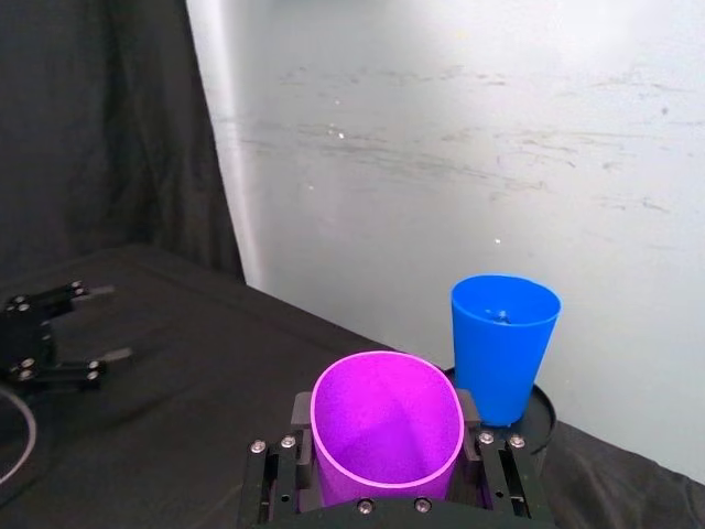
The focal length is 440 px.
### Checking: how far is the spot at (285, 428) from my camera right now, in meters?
About 0.400 meters

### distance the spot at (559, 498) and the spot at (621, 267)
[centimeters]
About 38.2 centimeters

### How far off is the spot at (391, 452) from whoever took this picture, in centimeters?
About 17.4 centimeters

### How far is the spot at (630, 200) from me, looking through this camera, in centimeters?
About 55.6 centimeters

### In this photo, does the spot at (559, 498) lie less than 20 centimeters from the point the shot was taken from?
No

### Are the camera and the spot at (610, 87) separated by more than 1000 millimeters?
No

